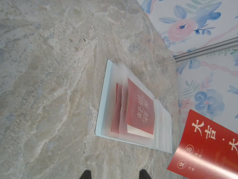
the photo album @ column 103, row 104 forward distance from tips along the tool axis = 0.148 m
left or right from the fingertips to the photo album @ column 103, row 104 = left
